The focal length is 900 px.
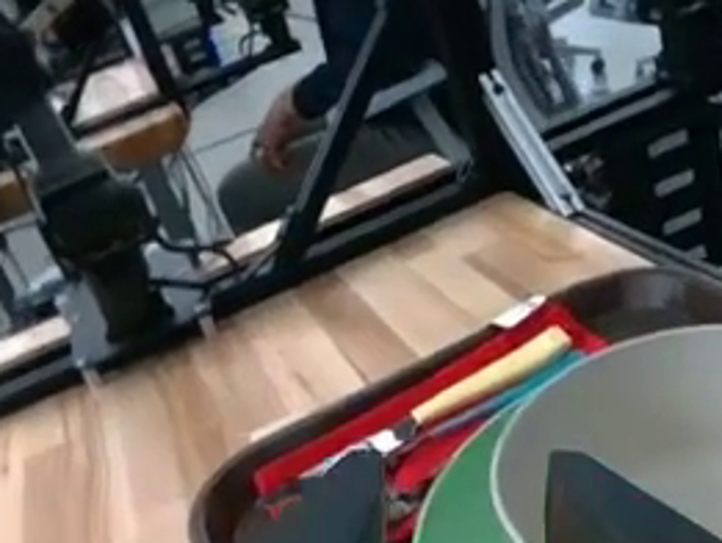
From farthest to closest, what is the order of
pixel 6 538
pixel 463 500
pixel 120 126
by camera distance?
pixel 120 126, pixel 6 538, pixel 463 500

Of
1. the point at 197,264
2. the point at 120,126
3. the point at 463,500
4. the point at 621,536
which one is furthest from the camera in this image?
the point at 120,126

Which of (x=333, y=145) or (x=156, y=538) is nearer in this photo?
(x=156, y=538)

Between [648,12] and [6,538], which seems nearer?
[6,538]

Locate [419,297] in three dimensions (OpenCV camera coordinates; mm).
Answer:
(48, 22, 724)

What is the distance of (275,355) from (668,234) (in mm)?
447

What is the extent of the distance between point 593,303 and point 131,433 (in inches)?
14.05

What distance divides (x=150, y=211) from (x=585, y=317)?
0.380 metres

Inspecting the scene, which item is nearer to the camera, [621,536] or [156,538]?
[621,536]

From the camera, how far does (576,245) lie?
28.30 inches

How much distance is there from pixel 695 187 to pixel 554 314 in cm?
40.1

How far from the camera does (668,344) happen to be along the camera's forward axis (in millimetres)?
429

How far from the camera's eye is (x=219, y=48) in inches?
86.49

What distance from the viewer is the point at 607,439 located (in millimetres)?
431

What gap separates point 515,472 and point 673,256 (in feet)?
1.043

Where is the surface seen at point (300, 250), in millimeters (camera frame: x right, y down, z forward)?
(-55, -18, 831)

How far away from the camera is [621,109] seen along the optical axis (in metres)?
0.895

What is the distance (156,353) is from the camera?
79.5 cm

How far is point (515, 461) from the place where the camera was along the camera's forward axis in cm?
39.9

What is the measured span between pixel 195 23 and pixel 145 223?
178.0 centimetres

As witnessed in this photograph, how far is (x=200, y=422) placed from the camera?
0.665m

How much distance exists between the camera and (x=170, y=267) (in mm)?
879

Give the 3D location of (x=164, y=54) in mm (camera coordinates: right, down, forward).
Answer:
(-470, -518, 2222)
